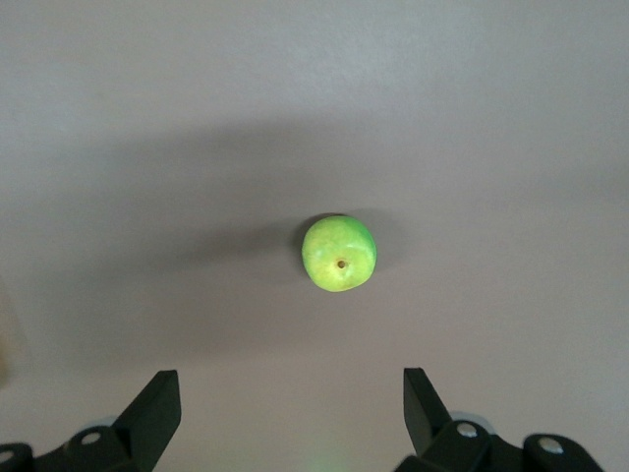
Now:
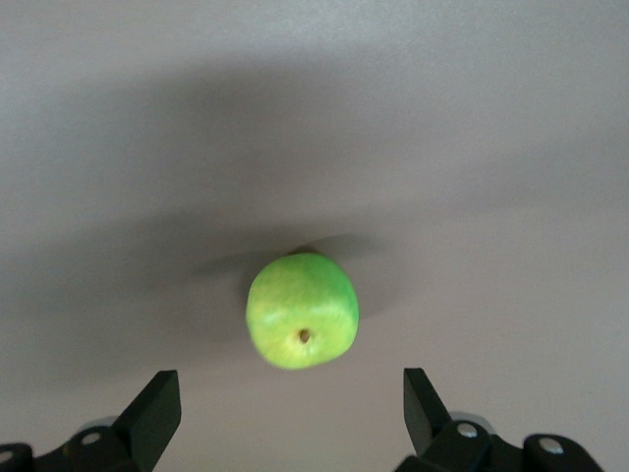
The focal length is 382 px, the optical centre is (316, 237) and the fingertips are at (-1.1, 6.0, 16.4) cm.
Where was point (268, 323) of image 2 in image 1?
[320, 251]
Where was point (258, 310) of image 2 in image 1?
[313, 243]
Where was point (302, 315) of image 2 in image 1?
[342, 246]
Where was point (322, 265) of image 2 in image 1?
[353, 221]
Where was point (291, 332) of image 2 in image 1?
[334, 259]
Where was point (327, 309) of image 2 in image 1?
[358, 244]
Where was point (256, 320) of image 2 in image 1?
[311, 250]
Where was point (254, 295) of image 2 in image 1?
[309, 236]
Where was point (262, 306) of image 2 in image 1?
[316, 241]
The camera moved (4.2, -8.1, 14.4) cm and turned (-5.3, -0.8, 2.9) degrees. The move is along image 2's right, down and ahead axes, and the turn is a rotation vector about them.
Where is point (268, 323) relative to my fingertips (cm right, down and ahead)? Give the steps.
Match in image 1: (320, 251)
Lens distortion: small
Corrected for the turn = (320, 251) rotated by (5.3, 0.8, -2.9) degrees = (325, 215)
Parallax in y = 215 − 323 = -108 px
Pixels from centre = 215 − 237 = -22 px
Depth = (focal length × move down − pixels from centre × move ahead) ÷ parallax = (382 × (-8.1) − (-22) × 14.4) ÷ (-108) = (-3094.2 − (-316.8)) ÷ (-108) = -2777.4 ÷ (-108) = 25.7 cm
Right of the camera = (x − centre x) × depth ÷ focal length = (268 − 316) × 25.7 ÷ 382 = -3.2 cm
Down from the camera = (y − centre y) × depth ÷ focal length = (323 − 237) × 25.7 ÷ 382 = 5.8 cm
From the fingertips = (right, down, depth) − fingertips = (-3.2, 5.8, 25.7) − (-1.1, 6.0, 16.4) = (-2.1, -0.2, 9.3) cm
Would closing now pinch that exact spot? no
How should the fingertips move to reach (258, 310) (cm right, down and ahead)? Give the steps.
Match in image 1: (313, 243)
Lens distortion: small
Corrected for the turn = (313, 243) rotated by (5.3, 0.8, -2.9) degrees = (318, 208)
Parallax in y = 208 − 310 = -102 px
Pixels from centre = 208 − 237 = -29 px
Depth = (focal length × move down − pixels from centre × move ahead) ÷ parallax = (382 × (-8.1) − (-29) × 14.4) ÷ (-102) = (-3094.2 − (-417.6)) ÷ (-102) = -2676.6 ÷ (-102) = 26.2 cm
Right of the camera = (x − centre x) × depth ÷ focal length = (258 − 316) × 26.2 ÷ 382 = -4.0 cm
Down from the camera = (y − centre y) × depth ÷ focal length = (310 − 237) × 26.2 ÷ 382 = 5.0 cm
From the fingertips = (right, down, depth) − fingertips = (-4.0, 5.0, 26.2) − (-1.1, 6.0, 16.4) = (-2.9, -1.0, 9.8) cm
Would closing now pinch that exact spot? no
